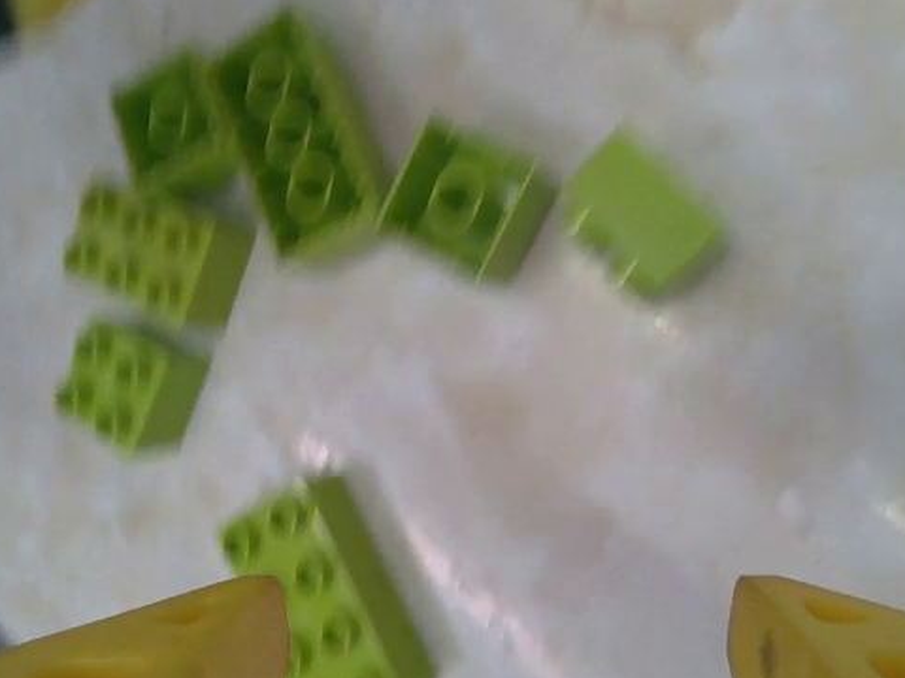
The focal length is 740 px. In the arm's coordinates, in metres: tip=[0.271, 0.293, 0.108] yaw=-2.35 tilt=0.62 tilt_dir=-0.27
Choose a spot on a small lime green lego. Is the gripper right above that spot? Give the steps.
Small lime green lego: pixel (132, 387)
Spot straight below the gripper: (631, 504)
Offset right in the picture ≈ -0.136 m
Offset up in the picture ≈ 0.030 m
Picture right, in the arm's axes = (cos(yaw), sin(yaw)) = (cos(-2.35), sin(-2.35)) = (-0.703, -0.711)
Picture up, in the arm's axes = (-sin(yaw), cos(yaw)) = (0.711, -0.703)
Move = offset right × picture right + offset up × picture up = -0.136 × (-0.703, -0.711) + 0.030 × (0.711, -0.703) = (0.117, 0.076) m
New position = tip + move = (0.271, 0.293) + (0.117, 0.076) = (0.388, 0.369) m
Length of the move = √(0.117² + 0.076²) = 0.140 m
Lined up (within 0.02 m)? 0.140 ≥ 0.02, so no
